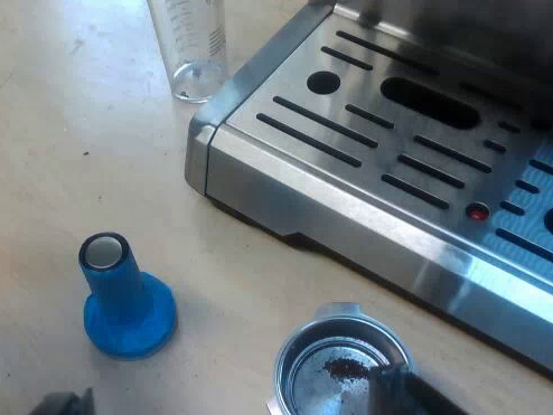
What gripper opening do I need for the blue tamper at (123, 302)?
4.6cm
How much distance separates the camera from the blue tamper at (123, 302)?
34.3cm
